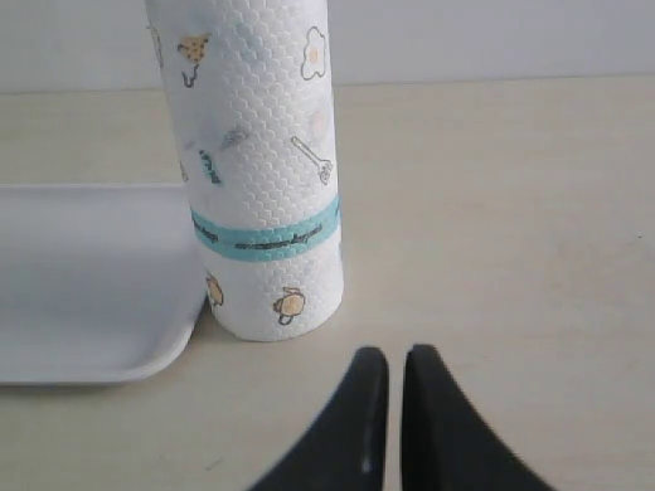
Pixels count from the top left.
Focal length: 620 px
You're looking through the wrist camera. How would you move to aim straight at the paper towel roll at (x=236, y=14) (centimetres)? left by 6.7 centimetres, then up by 6.3 centimetres
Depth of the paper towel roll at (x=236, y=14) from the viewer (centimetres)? about 26.3 centimetres
